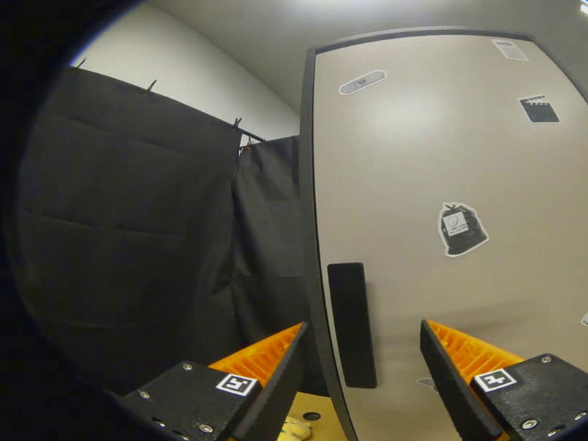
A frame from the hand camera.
viewer distance to the point at (456, 174): 17.0cm
point-to-point distance the beige cabinet door seen at (480, 170)–the point at (336, 374): 27.2cm
greater camera distance (the beige cabinet door seen at (480, 170), the point at (275, 258)): the point at (275, 258)
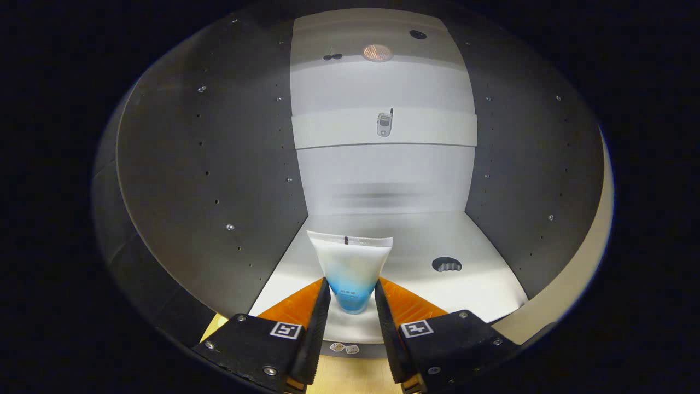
viewer distance to the point at (431, 260): 22.5cm
point-to-point distance the open cabinet seen at (208, 180)–the point at (229, 129): 6.8cm
greater camera distance (the open cabinet seen at (208, 180), the point at (285, 191)): the point at (285, 191)
